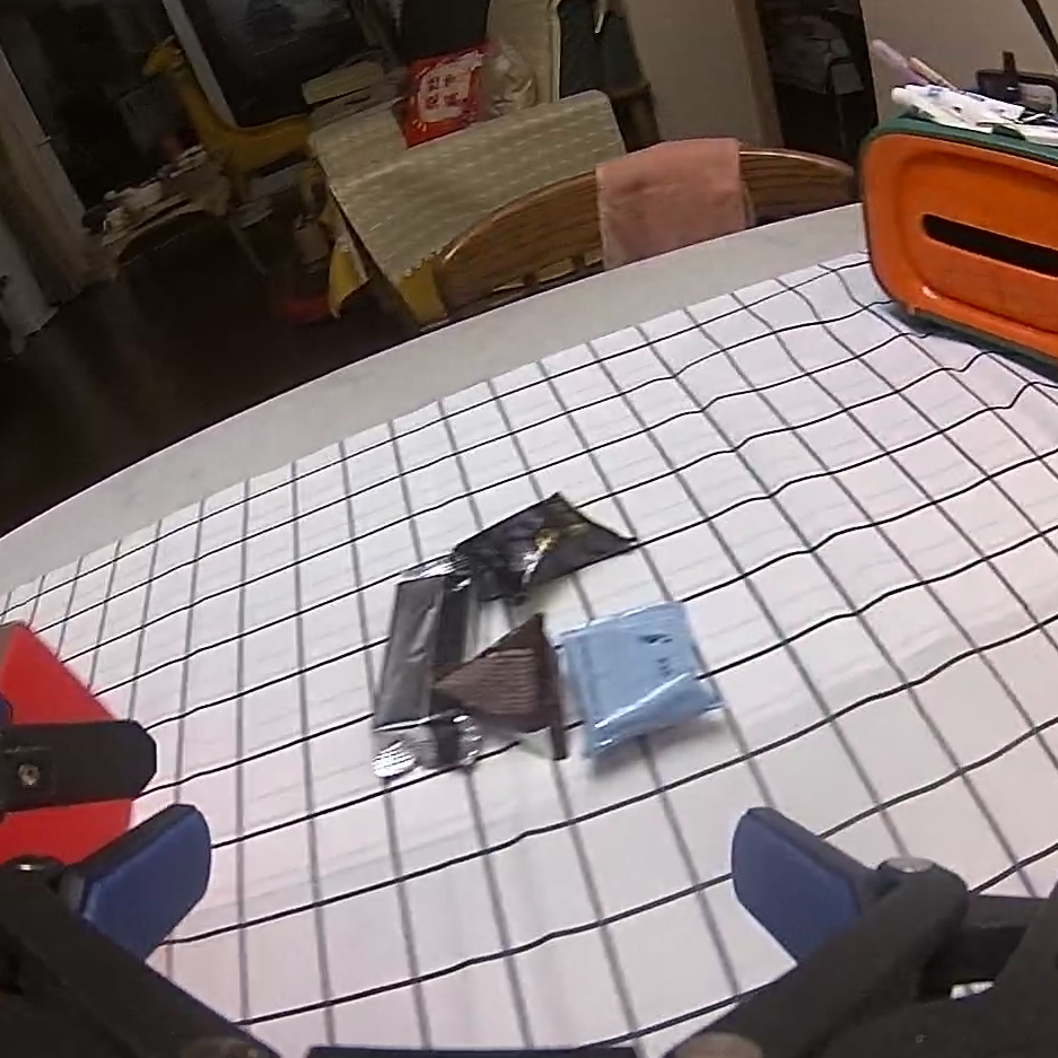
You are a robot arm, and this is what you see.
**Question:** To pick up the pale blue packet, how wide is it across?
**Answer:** 54mm

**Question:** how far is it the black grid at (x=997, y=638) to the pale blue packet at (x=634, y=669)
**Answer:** 167mm

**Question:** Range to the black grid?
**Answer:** 320mm

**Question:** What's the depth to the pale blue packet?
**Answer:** 352mm

